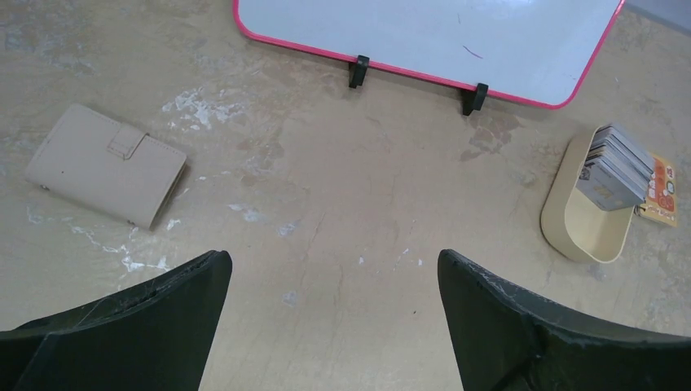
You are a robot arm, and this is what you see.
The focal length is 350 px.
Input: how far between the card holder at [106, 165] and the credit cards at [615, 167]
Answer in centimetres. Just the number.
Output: 56.3
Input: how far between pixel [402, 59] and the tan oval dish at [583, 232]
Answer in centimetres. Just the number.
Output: 34.3
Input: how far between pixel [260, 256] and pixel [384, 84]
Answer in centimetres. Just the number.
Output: 24.6
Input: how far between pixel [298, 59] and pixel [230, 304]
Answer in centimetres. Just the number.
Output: 27.0
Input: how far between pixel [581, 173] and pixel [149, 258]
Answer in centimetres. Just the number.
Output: 51.6
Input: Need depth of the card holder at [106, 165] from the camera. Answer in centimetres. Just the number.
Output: 30.0
